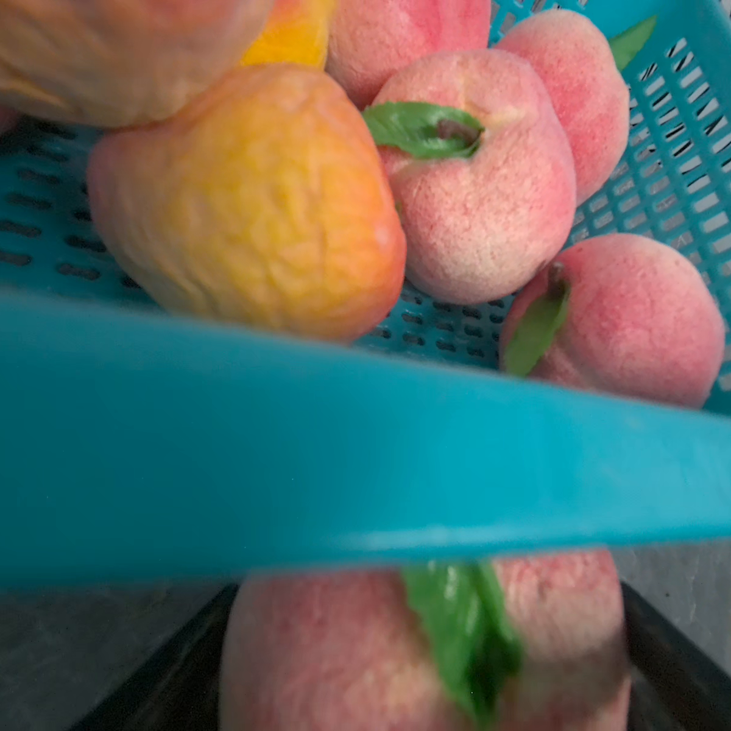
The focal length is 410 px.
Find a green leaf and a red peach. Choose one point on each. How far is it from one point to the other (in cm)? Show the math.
Green leaf: at (428, 130), depth ~ 12.4 cm
Red peach: at (639, 339), depth ~ 12.4 cm
Offset in the image plane ~ 8.7 cm
Depth offset = 12.4 - 12.4 = 0.0 cm
Distance = sqrt(offset in the image plane**2 + depth offset**2) = sqrt(8.7**2 + 0.0**2) = 8.7 cm
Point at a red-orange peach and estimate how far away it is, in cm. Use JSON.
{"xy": [326, 650], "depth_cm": 5.6}
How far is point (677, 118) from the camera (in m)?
0.196
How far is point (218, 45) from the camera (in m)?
0.065
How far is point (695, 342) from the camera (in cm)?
12.5
